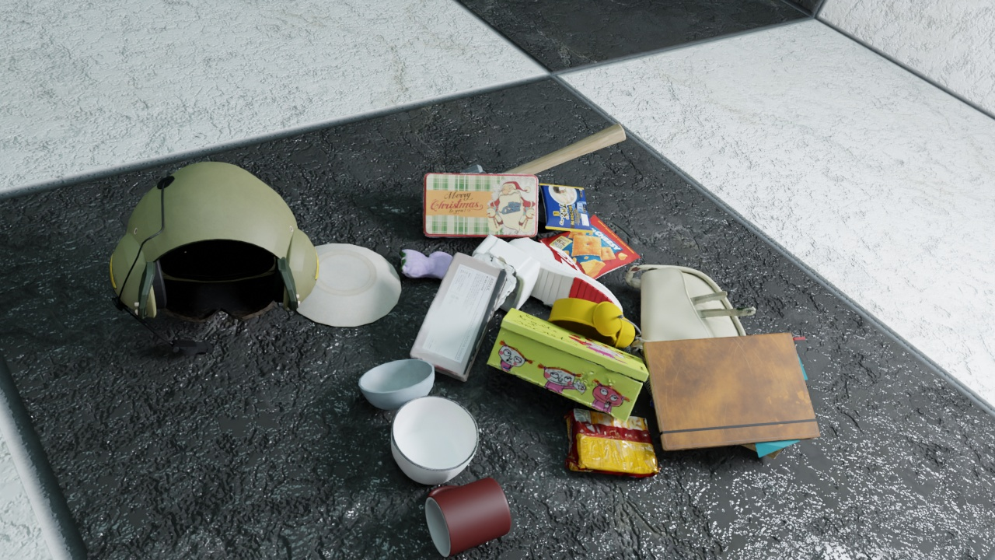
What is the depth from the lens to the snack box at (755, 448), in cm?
108.1
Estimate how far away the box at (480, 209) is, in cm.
127.2
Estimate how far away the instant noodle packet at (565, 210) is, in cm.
132.3
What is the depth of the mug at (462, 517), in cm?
89.1
